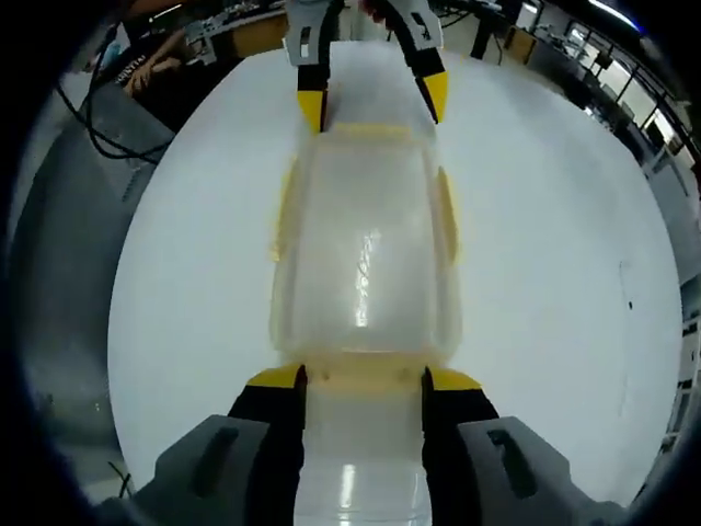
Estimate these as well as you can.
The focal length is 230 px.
### Which is at a greater distance from the camera, the surface at x=364, y=410 or the surface at x=211, y=196?
The surface at x=211, y=196

### How far from the camera would you say the surface at x=315, y=450 is?
Approximately 10.6 cm

### Is the surface at x=303, y=106 more than 40 cm from where the picture was taken? True or false?
False

### camera to the surface at x=378, y=316 distance pls
Approximately 13.3 cm

### Tell me the distance between the camera and the surface at x=296, y=148.
Approximately 17.7 cm

